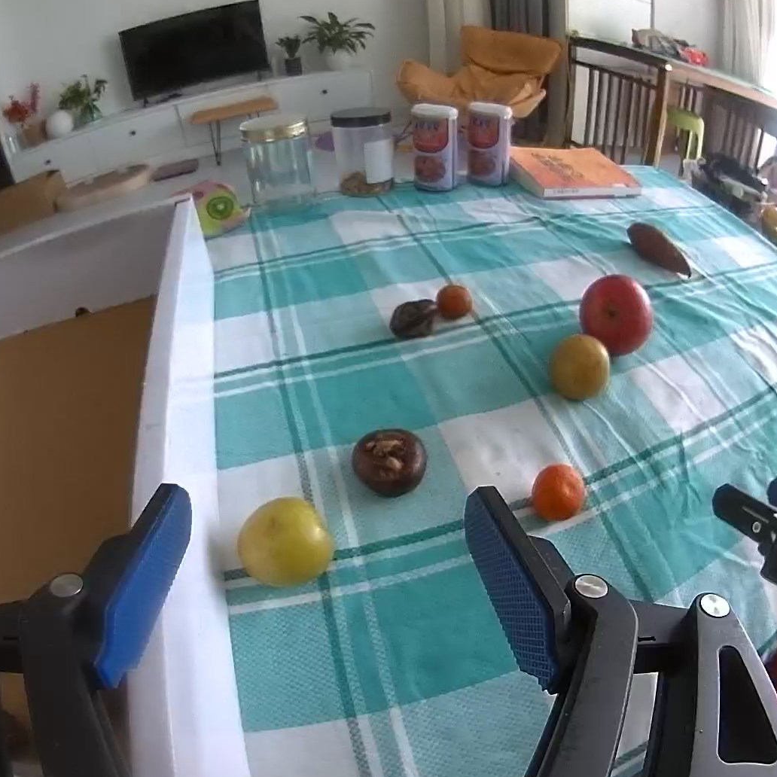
If the tangerine stays put, which way does the white box near 173,398 go to reach it, right or left?
Right
Going by the photo, to move the yellow fruit near 284,541 to where the apple is, would you go right or left?
Right
For the apple, the stationary target, which direction must the mangosteen be moved horizontally in the image?
Right
In this photo, which way must the white box near 173,398 travel vertically to reach the yellow fruit near 284,541: up or down?
Down
